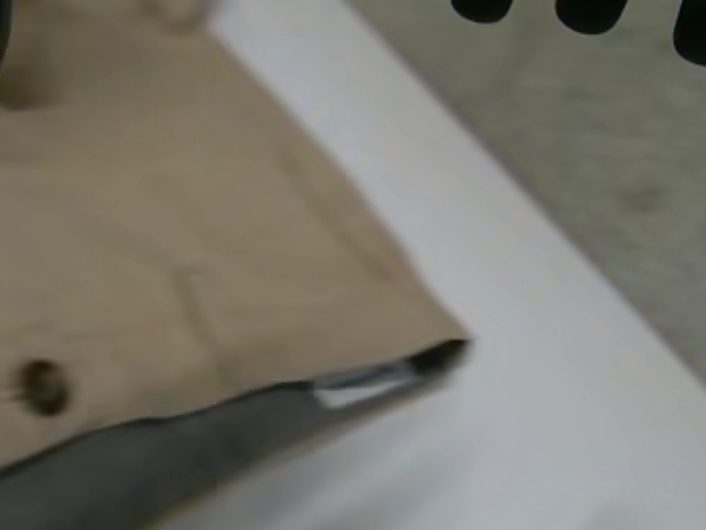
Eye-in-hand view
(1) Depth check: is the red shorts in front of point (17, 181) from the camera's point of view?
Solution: not found
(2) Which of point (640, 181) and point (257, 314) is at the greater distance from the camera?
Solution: point (640, 181)
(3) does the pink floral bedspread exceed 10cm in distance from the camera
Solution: no pink floral bedspread visible
